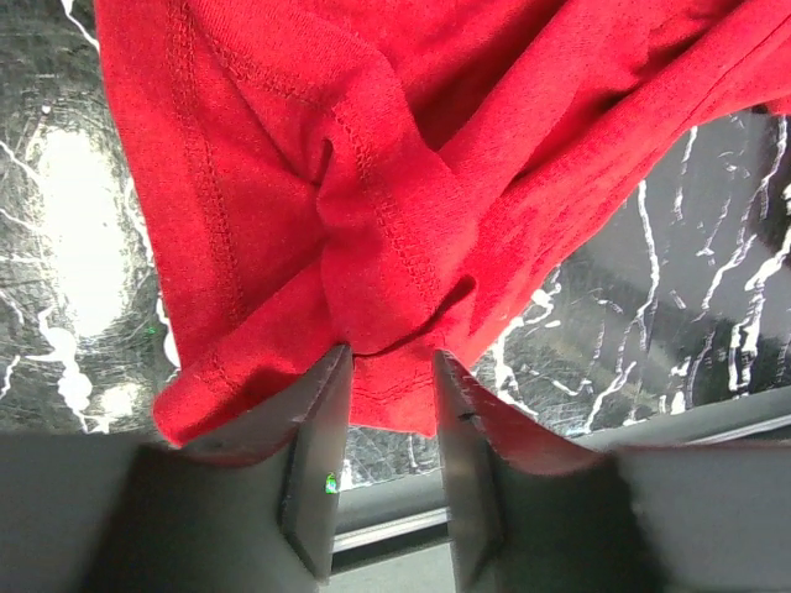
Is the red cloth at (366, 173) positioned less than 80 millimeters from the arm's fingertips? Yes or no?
yes
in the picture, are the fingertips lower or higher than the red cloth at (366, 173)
lower
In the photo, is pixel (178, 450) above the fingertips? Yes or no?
no
